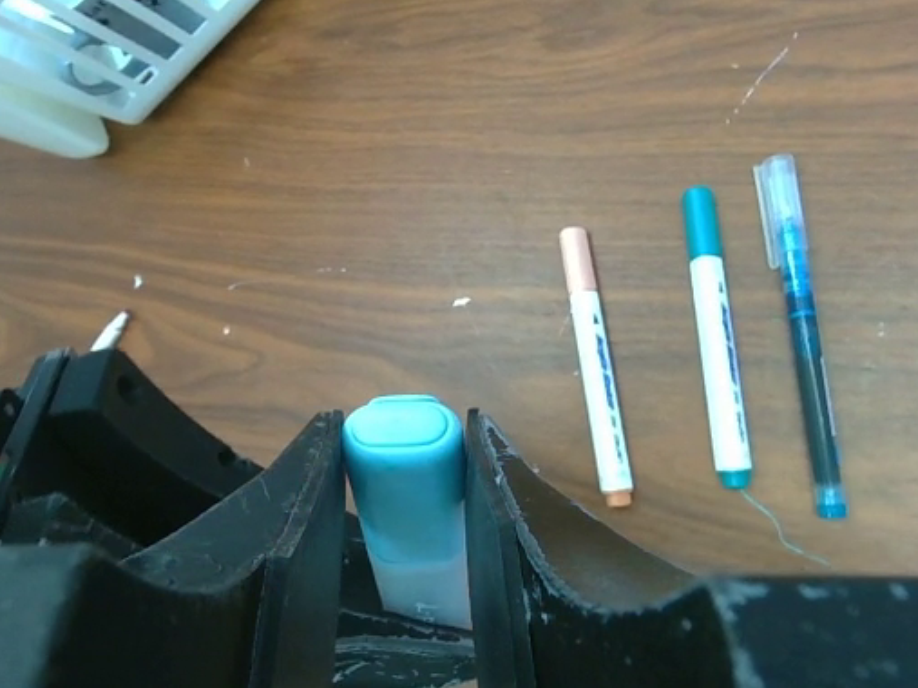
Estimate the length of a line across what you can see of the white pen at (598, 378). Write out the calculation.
Real size ≈ 12.3 cm
Edges: (573, 226), (620, 506)
Size in the image = √((620 - 573)² + (506 - 226)²) = 284 px
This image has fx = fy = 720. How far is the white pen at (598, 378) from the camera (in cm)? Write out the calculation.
Depth = focal length · real size / size in the image = 720 · 12.3 / 284 = 31.2 cm
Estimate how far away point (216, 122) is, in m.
0.45
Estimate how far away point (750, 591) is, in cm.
3.3
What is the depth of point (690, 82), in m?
0.31
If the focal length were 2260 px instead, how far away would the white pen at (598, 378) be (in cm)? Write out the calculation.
Depth = focal length · real size / size in the image = 2260 · 12.3 / 284 = 97.9 cm
